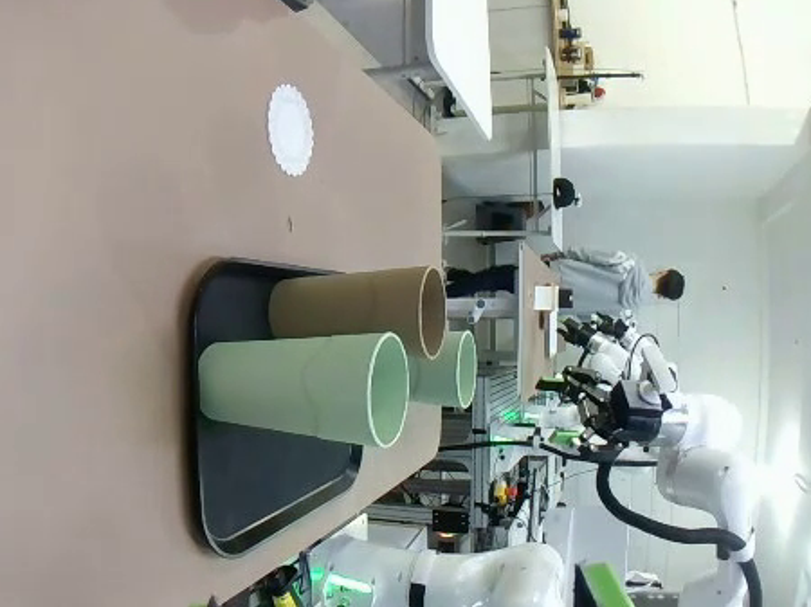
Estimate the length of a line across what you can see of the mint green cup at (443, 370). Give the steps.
Physical size: about 6.4 cm
Endpoints: (443, 339), (443, 404)
Size in the image = 404 - 339 = 65 px
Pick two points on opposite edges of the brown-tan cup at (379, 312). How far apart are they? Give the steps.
Physical size: about 16.5 cm
Endpoints: (269, 312), (446, 312)
Size in the image = 446 - 269 = 177 px
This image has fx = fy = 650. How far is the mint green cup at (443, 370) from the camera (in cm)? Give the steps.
Distance from the camera = focal length * physical size / size in the image = 650 * 6.4 / 65 = 64.0 cm
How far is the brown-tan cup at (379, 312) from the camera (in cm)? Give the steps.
Distance from the camera = focal length * physical size / size in the image = 650 * 16.5 / 177 = 60.6 cm
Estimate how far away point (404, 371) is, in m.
0.498
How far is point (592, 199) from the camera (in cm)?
472.5
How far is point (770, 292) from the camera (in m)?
4.260
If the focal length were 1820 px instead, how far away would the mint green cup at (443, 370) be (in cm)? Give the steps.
Distance from the camera = focal length * physical size / size in the image = 1820 * 6.4 / 65 = 179.2 cm
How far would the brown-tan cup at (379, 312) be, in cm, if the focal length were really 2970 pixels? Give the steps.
Distance from the camera = focal length * physical size / size in the image = 2970 * 16.5 / 177 = 276.9 cm
